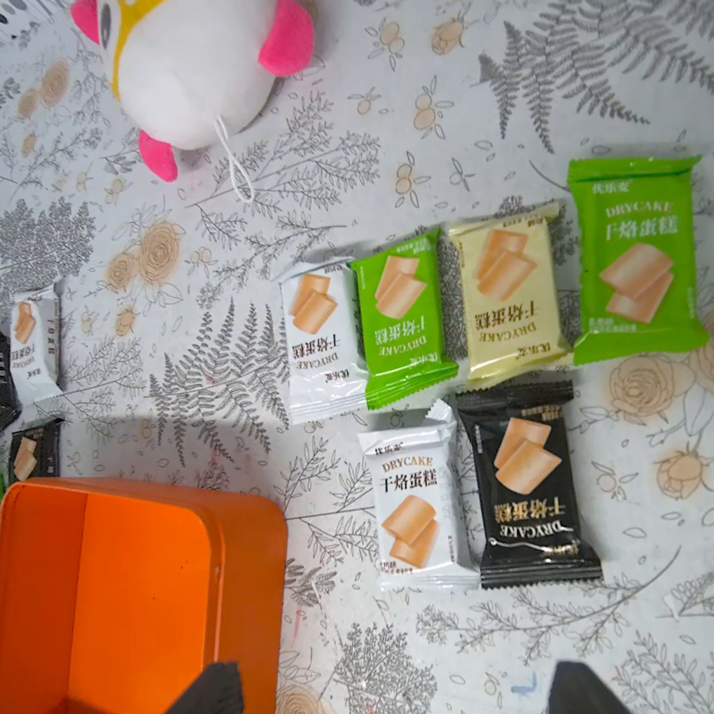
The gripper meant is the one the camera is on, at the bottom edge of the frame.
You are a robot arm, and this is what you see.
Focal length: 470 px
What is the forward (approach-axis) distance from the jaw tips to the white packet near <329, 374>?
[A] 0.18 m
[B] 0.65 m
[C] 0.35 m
A
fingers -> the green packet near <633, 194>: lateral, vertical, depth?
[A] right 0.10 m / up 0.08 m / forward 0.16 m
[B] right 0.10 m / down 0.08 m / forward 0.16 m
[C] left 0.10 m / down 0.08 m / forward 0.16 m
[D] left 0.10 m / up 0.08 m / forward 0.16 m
A
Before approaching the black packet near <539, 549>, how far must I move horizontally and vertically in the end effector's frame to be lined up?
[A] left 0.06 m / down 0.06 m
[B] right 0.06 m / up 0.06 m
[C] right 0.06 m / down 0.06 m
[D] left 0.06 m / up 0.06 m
C
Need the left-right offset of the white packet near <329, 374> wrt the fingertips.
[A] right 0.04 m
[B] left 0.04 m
B
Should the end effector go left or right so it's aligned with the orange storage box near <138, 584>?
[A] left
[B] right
A
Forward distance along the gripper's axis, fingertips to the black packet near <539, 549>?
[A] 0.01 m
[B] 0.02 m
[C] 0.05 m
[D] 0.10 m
D
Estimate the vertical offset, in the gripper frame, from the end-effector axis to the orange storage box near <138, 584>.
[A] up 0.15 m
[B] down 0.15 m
B
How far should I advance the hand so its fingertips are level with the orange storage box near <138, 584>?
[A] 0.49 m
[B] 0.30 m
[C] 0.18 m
C
